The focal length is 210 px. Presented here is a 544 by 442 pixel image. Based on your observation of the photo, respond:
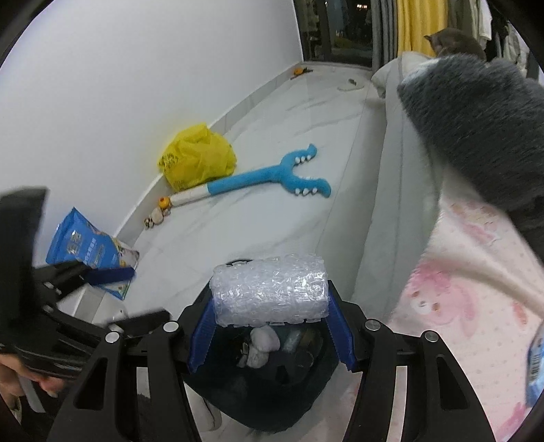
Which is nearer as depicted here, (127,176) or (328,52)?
(127,176)

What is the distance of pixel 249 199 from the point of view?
2.547ft

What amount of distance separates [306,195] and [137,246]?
28.20 inches

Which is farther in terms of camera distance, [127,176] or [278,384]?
[127,176]

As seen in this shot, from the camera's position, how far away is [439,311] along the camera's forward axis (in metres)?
0.100

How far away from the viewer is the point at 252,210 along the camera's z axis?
74.3 centimetres

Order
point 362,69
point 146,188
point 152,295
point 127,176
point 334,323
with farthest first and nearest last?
1. point 362,69
2. point 146,188
3. point 127,176
4. point 152,295
5. point 334,323

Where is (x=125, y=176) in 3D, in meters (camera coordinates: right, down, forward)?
(-0.579, -0.182, 0.680)

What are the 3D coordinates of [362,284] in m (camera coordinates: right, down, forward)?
(0.126, 0.088, 0.267)

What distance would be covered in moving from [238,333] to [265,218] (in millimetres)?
381

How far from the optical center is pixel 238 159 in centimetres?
93.4

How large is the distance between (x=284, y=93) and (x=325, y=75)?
20.72 inches

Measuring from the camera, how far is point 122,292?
0.628 metres

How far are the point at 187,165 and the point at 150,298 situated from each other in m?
0.518

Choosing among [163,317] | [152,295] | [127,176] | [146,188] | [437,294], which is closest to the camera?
[437,294]

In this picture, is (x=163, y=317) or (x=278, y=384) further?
(x=278, y=384)

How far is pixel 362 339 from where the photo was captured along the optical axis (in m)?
0.065

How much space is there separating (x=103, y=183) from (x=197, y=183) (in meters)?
0.390

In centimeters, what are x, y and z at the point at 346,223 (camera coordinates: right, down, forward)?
(23.4, 0.7, 64.2)

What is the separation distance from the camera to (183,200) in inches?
32.10

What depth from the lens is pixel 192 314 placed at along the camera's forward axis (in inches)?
3.16

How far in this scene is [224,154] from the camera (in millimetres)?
824

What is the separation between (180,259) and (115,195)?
0.379m
